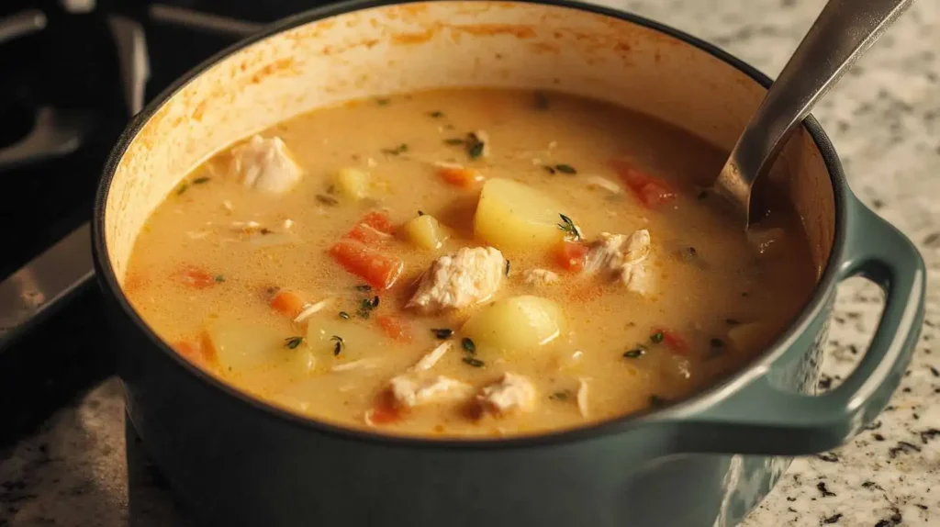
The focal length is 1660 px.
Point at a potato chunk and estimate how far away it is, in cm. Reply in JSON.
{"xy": [516, 324], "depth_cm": 52.4}
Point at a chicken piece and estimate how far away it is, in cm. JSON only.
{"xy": [460, 280], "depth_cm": 53.5}
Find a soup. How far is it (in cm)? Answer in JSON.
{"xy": [464, 263], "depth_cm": 54.0}
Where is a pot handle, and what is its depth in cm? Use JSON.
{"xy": [856, 394], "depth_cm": 43.9}
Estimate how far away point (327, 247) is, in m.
0.58
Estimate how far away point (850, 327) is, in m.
0.61
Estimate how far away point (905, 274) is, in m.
0.47
